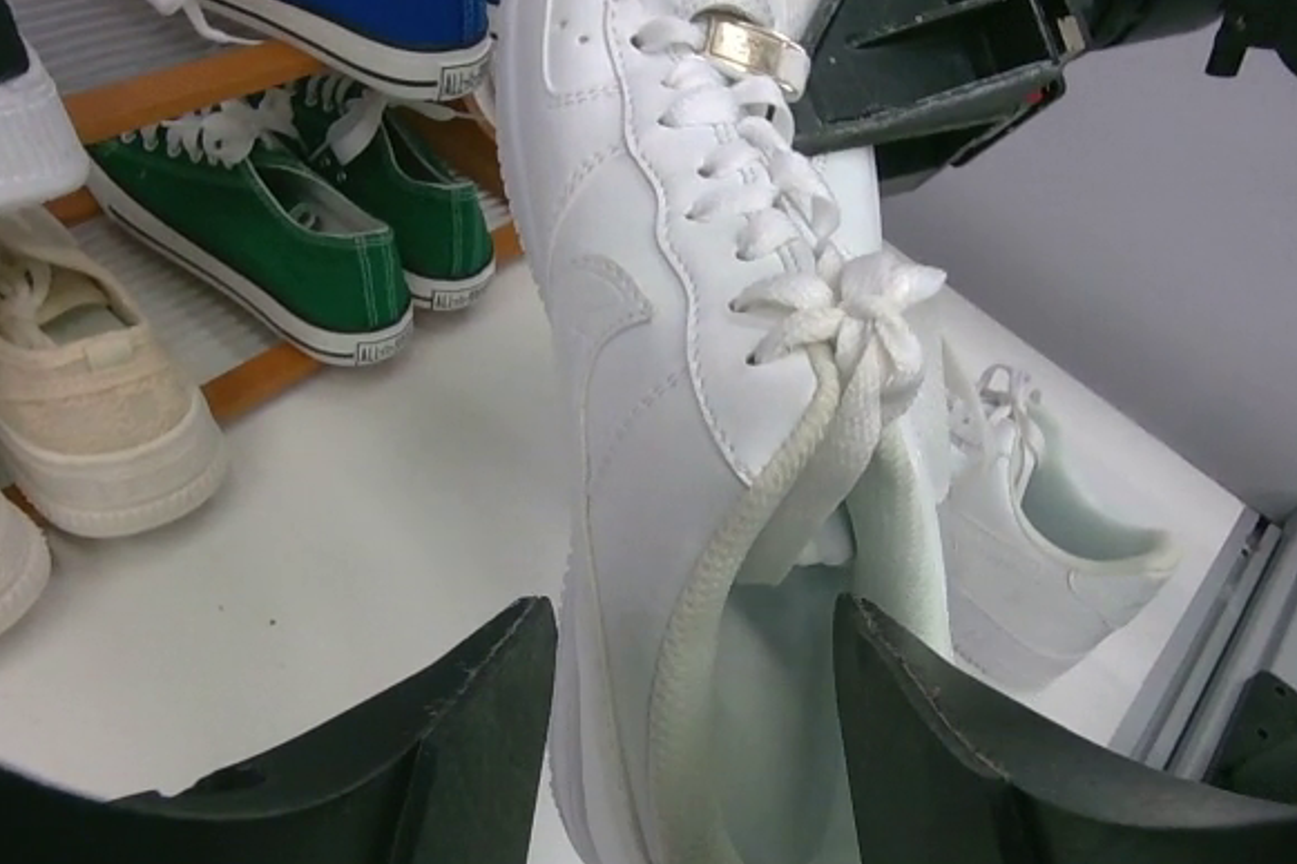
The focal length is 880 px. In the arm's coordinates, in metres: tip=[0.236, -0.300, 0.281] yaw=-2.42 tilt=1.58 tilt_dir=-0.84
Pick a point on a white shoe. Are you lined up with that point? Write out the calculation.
White shoe: at (106, 436)
Where the gripper would land if it went straight down: (691, 618)
Gap right in the picture ≈ -0.199 m
Gap up in the picture ≈ 0.161 m
Picture right, in the arm's axes = (cos(yaw), sin(yaw)) = (cos(-2.42), sin(-2.42)) = (-0.751, -0.661)
Picture up, in the arm's axes = (-sin(yaw), cos(yaw)) = (0.661, -0.751)
Move = gap right · picture right + gap up · picture up = -0.199 · (-0.751, -0.661) + 0.161 · (0.661, -0.751) = (0.256, 0.011) m
Goal = tip + move = (0.236, -0.300) + (0.256, 0.011) = (0.492, -0.289) m
Distance to move = √(0.256² + 0.011²) = 0.256 m
Lined up (within 0.02 m)? 0.256 ≥ 0.02, so no
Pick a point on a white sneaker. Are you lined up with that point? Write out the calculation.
White sneaker: at (742, 369)
Where the gripper would land if it went straight down: (691, 618)
Gap right in the picture ≈ 0.000 m
Gap up in the picture ≈ 0.024 m
Picture right, in the arm's axes = (cos(yaw), sin(yaw)) = (cos(-2.42), sin(-2.42)) = (-0.751, -0.661)
Picture up, in the arm's axes = (-sin(yaw), cos(yaw)) = (0.661, -0.751)
Move = gap right · picture right + gap up · picture up = 0.000 · (-0.751, -0.661) + 0.024 · (0.661, -0.751) = (0.016, -0.018) m
Goal = tip + move = (0.236, -0.300) + (0.016, -0.018) = (0.252, -0.318) m
Distance to move = √(0.016² + (-0.018)²) = 0.024 m
Lined up (within 0.02 m)? 0.024 ≥ 0.02, so no
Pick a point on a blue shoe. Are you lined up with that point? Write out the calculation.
Blue shoe: at (402, 30)
Where the gripper would land if it went straight down: (691, 618)
Gap right in the picture ≈ -0.118 m
Gap up in the picture ≈ 0.316 m
Picture right, in the arm's axes = (cos(yaw), sin(yaw)) = (cos(-2.42), sin(-2.42)) = (-0.751, -0.661)
Picture up, in the arm's axes = (-sin(yaw), cos(yaw)) = (0.661, -0.751)
Move = gap right · picture right + gap up · picture up = -0.118 · (-0.751, -0.661) + 0.316 · (0.661, -0.751) = (0.297, -0.159) m
Goal = tip + move = (0.236, -0.300) + (0.297, -0.159) = (0.533, -0.459) m
Distance to move = √(0.297² + (-0.159)²) = 0.337 m
Lined up (within 0.02 m)? 0.337 ≥ 0.02, so no
